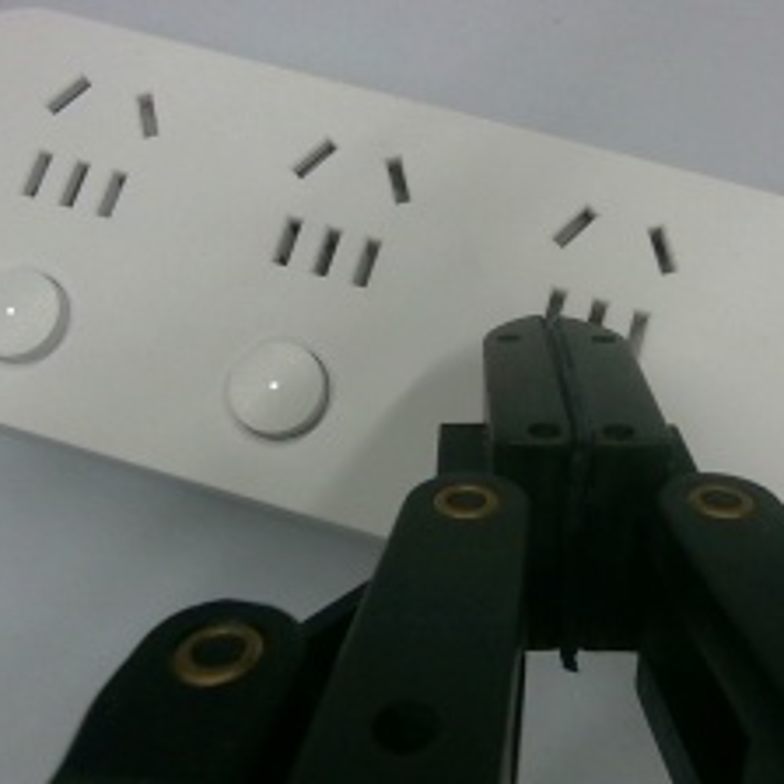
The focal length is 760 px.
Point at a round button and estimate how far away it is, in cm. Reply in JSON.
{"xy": [278, 376], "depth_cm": 11.3}
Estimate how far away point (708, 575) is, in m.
0.064
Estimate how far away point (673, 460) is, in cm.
8.7
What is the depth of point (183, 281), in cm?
11.7
